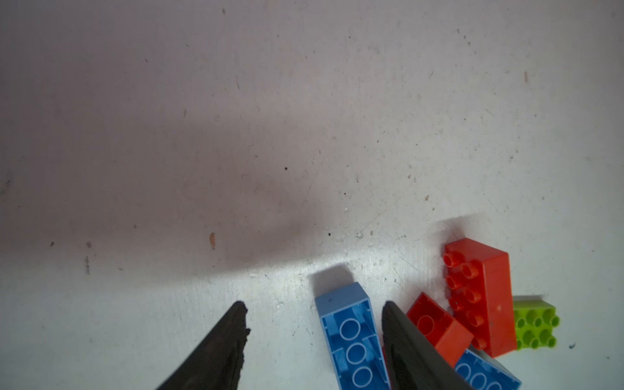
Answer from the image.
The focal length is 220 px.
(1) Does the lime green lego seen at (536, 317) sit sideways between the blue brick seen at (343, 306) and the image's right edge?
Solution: Yes.
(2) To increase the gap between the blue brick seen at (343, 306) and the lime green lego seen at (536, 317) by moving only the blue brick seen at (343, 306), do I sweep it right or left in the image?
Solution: Left.
